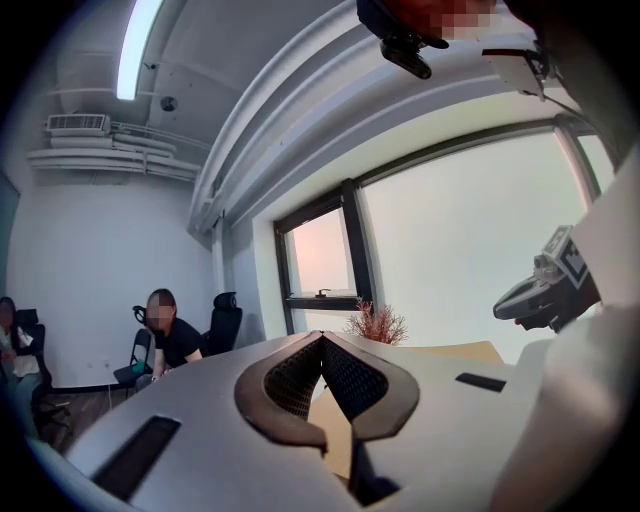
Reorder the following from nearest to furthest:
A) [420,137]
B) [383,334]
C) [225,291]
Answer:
[383,334]
[420,137]
[225,291]

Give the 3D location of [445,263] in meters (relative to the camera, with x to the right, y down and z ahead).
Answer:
(0.750, 0.036, 0.744)

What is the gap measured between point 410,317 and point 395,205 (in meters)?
0.759

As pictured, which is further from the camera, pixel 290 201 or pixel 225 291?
pixel 225 291

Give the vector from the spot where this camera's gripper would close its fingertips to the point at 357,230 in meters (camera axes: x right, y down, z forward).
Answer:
(0.255, -0.237, 0.893)

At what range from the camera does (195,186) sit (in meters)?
1.599

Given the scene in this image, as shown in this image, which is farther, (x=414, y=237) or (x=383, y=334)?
(x=414, y=237)

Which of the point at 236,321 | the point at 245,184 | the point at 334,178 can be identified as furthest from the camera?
the point at 245,184

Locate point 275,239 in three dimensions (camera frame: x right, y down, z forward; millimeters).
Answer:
(-474, -196, 1606)

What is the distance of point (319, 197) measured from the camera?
1.245 m

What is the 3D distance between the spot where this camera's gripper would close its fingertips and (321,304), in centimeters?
121.1

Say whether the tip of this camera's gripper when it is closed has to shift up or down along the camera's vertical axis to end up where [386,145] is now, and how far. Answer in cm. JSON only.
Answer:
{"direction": "up", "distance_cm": 69.5}

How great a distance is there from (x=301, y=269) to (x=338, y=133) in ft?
3.882

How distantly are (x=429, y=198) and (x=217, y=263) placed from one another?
2157mm

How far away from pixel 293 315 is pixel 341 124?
1724 millimetres

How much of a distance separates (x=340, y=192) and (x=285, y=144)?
1.731 feet

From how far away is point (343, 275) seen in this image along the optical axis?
3.861ft

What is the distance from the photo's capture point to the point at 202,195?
1.129m

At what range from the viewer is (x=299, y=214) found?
140.0cm

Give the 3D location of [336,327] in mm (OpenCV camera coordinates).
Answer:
(153, 613, 1244)

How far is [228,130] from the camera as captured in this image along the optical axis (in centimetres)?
62.9

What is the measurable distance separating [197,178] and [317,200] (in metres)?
1.751

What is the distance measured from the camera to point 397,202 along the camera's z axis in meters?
0.916

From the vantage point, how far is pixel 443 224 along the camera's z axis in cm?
74.3

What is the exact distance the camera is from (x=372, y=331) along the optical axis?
479mm

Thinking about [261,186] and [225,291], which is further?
[225,291]

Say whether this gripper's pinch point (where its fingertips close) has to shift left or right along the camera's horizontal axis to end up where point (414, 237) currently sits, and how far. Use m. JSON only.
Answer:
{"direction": "right", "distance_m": 0.596}
